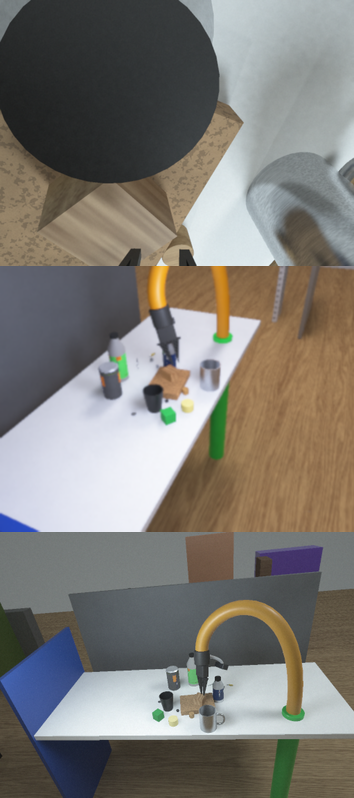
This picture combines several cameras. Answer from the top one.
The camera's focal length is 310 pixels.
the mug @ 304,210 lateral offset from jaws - right by 8 centimetres
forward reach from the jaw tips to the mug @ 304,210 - 5 centimetres
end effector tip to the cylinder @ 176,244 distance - 9 centimetres
